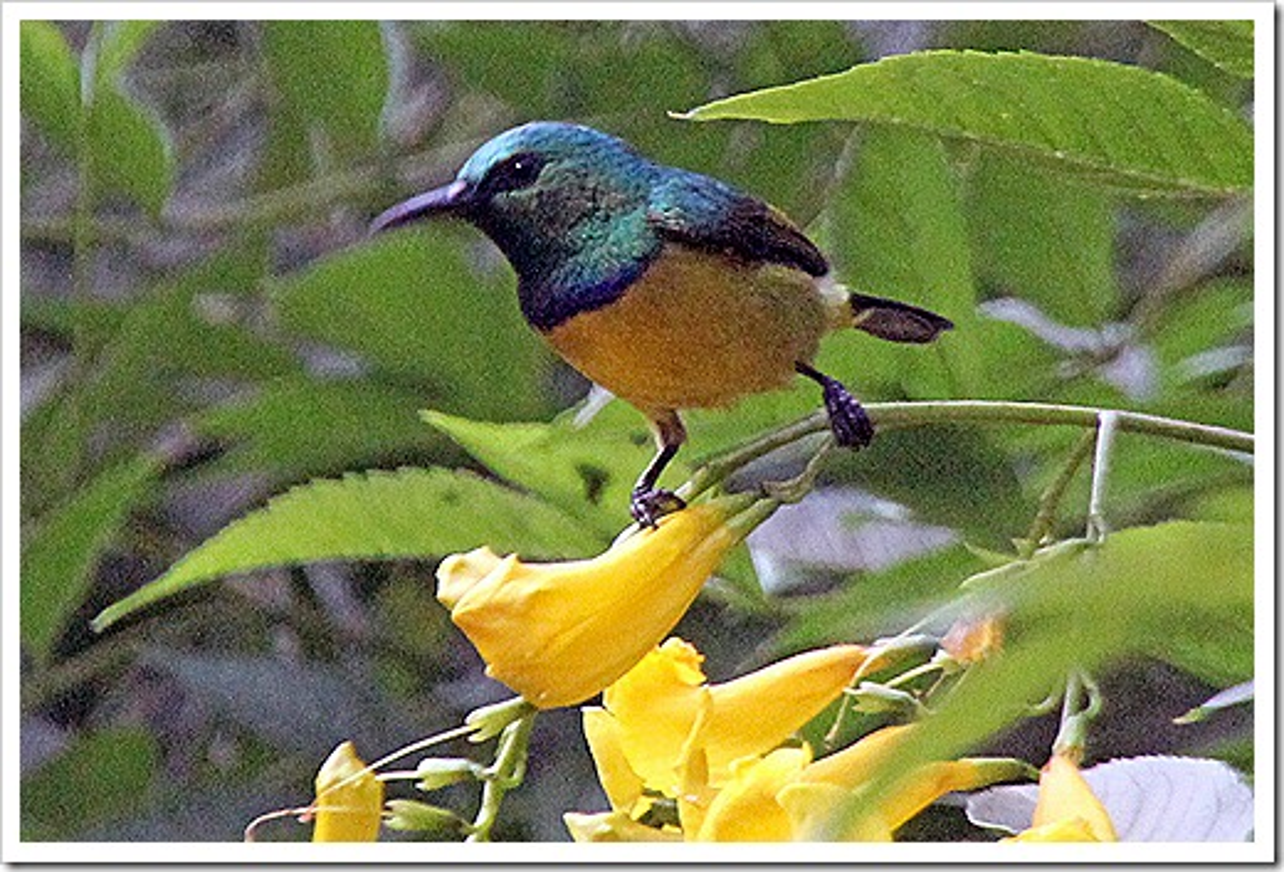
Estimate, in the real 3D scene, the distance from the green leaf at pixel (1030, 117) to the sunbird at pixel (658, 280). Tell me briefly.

Around 6 cm.

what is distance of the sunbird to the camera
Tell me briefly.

It's roughly 35 cm from the lens.

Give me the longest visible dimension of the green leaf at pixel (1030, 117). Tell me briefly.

8 cm end to end.

